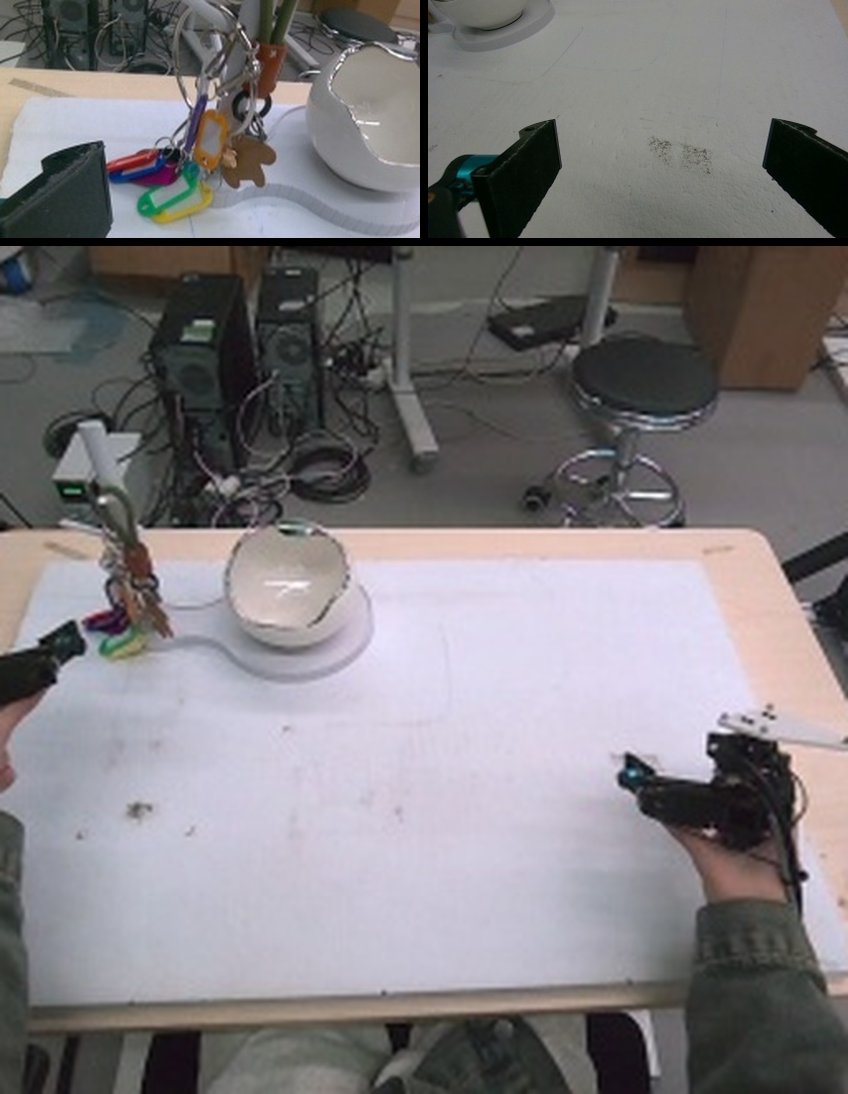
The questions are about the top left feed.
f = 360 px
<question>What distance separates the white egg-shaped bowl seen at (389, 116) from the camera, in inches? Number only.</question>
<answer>13.7</answer>
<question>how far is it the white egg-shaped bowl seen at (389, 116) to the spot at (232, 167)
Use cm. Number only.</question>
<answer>18.8</answer>
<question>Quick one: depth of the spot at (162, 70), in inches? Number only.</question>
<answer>64.7</answer>
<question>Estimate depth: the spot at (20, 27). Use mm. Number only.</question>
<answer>1790</answer>
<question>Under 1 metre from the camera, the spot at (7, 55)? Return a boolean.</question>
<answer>false</answer>
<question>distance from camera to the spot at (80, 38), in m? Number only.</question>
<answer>1.450</answer>
